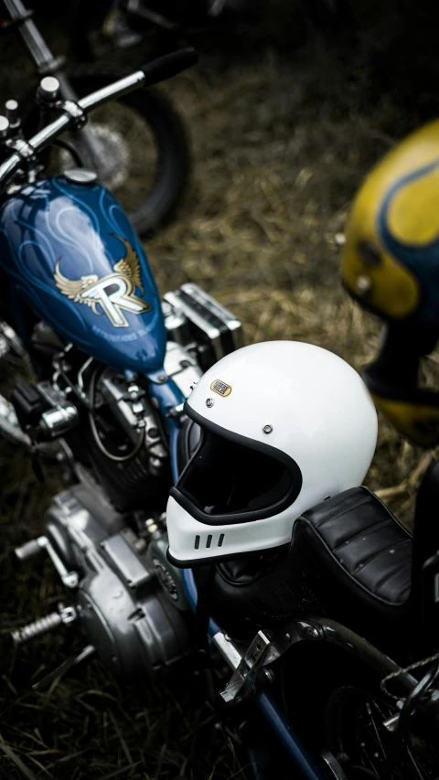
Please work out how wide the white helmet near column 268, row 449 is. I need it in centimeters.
Approximately 24.1 cm.

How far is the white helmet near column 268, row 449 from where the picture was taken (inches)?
Somewhere near 56.7 in.

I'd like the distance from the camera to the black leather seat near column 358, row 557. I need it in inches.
The depth is 54.6 in.

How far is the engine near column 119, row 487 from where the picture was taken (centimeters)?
I'd say 181.1 cm.

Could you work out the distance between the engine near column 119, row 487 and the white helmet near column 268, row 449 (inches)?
Best guess: 17.7 in.

